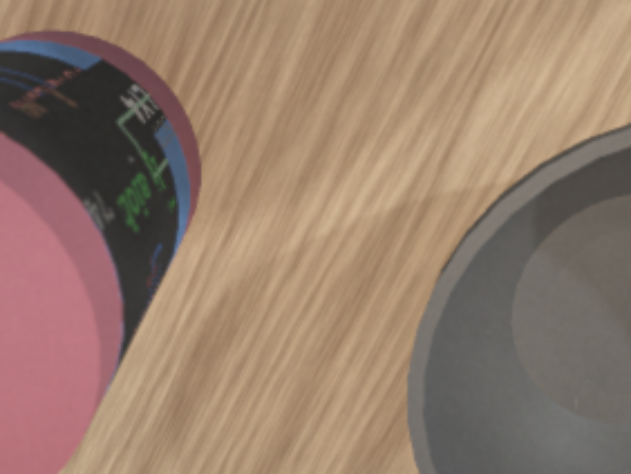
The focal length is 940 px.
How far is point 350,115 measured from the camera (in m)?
0.19

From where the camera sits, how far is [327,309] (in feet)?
0.68

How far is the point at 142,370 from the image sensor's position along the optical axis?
21.4cm

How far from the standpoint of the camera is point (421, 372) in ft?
0.55
